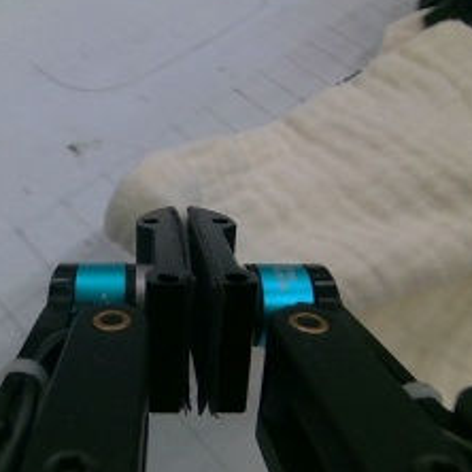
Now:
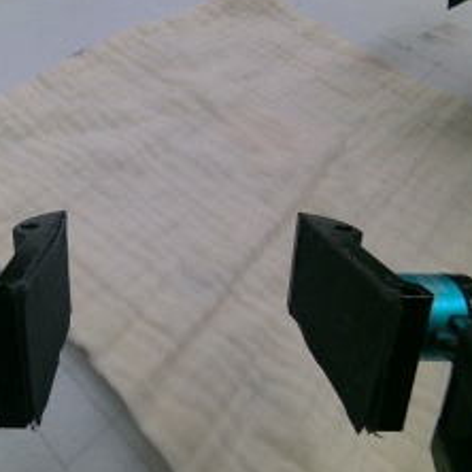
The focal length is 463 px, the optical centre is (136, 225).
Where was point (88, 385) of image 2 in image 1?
hidden
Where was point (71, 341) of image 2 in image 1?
hidden
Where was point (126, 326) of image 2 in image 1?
hidden
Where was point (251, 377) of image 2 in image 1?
hidden
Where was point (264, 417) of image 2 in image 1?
hidden
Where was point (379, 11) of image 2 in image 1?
out of view
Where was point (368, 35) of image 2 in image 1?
out of view
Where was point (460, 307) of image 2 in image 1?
on the gripper
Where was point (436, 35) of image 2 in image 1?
out of view
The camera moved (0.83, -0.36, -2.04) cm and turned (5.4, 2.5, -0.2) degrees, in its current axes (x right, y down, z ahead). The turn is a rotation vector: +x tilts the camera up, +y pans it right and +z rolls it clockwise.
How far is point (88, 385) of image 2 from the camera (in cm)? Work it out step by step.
Match in image 1: hidden, so can't triangulate
Depth by eye ≈ 16.0 cm
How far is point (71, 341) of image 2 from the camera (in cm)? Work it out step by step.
Match in image 1: hidden, so can't triangulate
Depth by eye ≈ 16.9 cm
